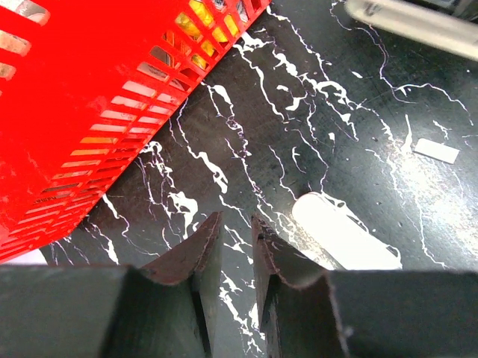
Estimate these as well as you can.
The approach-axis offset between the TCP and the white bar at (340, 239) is 3.6 centimetres.
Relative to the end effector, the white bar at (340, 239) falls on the right.
